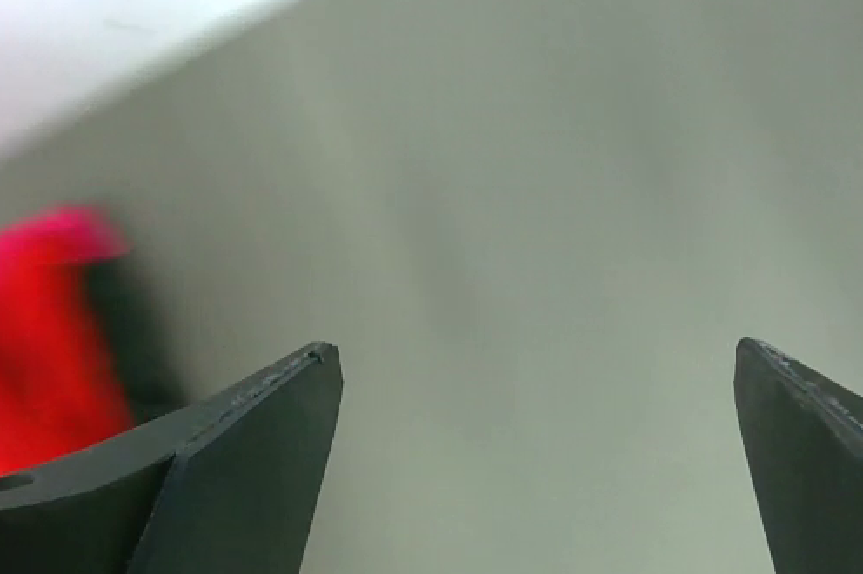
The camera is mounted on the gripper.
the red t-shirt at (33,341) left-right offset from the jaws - left: 242 millimetres
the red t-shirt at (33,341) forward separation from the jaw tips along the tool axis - 100 millimetres
